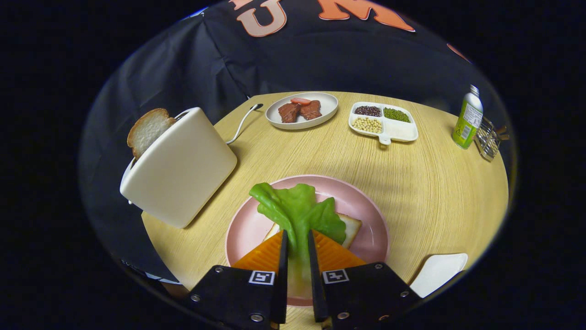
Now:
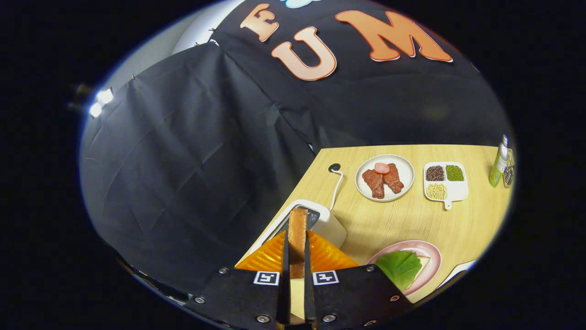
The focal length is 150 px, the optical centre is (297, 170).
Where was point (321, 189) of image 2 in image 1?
[233, 125]
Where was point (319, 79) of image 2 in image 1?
[267, 35]
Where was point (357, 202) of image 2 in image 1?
[264, 132]
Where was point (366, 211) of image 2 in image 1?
[270, 141]
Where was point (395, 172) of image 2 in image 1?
[317, 105]
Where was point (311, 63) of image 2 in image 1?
[264, 23]
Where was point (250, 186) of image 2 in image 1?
hidden
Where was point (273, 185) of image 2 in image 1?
hidden
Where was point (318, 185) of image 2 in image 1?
[233, 121]
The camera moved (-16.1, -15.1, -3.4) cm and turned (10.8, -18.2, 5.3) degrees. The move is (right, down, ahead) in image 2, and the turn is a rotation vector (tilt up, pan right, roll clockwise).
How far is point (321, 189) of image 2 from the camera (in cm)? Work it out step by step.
Match in image 1: (233, 125)
Lens distortion: too large to triangulate
Depth by eye ≈ 57.5 cm
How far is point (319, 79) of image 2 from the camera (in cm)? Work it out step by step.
Match in image 1: (267, 35)
Lens distortion: too large to triangulate
Depth by eye ≈ 59.3 cm
